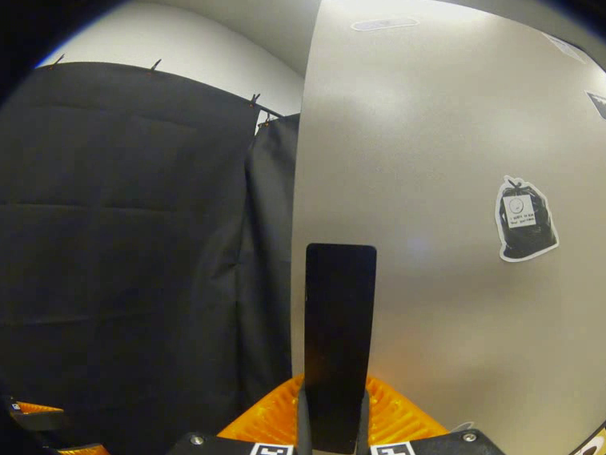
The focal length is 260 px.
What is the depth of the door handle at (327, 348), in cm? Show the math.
Real span ~ 3.0 cm
Opposite edges: (304, 347), (370, 350)
Span in pixels = sqrt((370 - 304)**2 + (350 - 347)**2) = 66 px
Distance from the camera = focal length * real span / span in pixels = 260 * 3.0 / 66 = 11.8 cm
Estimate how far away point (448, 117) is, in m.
0.126
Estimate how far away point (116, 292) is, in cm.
53.9
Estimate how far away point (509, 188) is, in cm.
11.8
